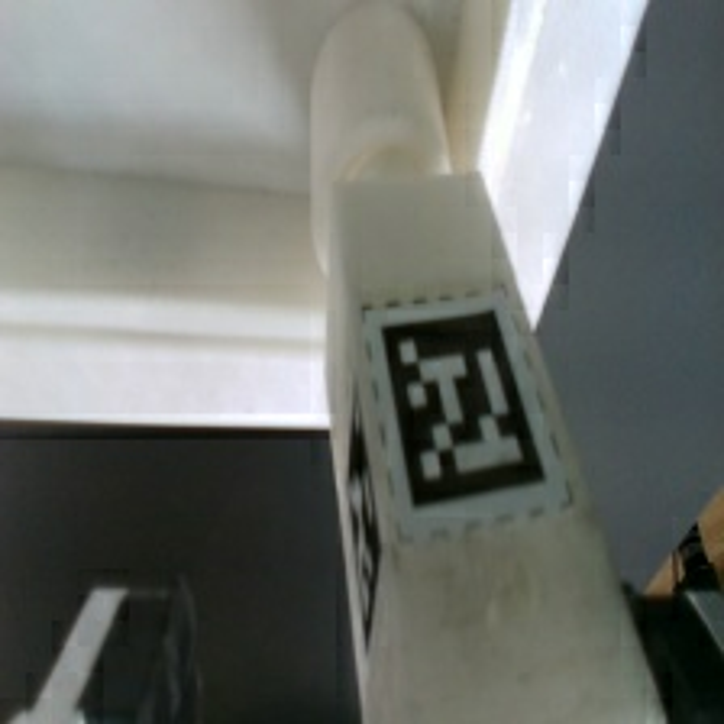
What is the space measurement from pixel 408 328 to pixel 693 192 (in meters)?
0.127

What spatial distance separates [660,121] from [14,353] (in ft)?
0.584

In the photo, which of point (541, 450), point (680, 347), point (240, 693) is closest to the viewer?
point (541, 450)

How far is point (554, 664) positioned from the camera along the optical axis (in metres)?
0.063

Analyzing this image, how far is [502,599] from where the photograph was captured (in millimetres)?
67

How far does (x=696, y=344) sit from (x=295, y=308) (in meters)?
0.161

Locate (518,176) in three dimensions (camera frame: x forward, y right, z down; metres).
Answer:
(0.116, 0.034, -0.023)

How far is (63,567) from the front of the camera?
0.768ft

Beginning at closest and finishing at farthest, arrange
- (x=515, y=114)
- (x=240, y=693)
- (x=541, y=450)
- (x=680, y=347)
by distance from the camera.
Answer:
1. (x=541, y=450)
2. (x=515, y=114)
3. (x=680, y=347)
4. (x=240, y=693)

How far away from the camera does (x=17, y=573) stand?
9.19 inches

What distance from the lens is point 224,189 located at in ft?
0.470

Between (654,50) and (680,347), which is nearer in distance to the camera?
(654,50)

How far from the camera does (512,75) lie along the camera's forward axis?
0.104m

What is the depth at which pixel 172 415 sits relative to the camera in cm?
14.1

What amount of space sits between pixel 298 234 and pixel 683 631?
10.2cm

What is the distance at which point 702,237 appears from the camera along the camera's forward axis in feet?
0.565

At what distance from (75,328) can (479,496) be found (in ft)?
0.339

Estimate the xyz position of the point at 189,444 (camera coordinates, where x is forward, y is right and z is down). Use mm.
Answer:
(201, -70, 20)

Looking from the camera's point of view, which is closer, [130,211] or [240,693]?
[130,211]

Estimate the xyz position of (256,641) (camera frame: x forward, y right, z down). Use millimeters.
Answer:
(290, -62, 91)

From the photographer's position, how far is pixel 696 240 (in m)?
0.173

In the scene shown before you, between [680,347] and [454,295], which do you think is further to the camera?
[680,347]

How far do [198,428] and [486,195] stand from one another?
0.135 meters
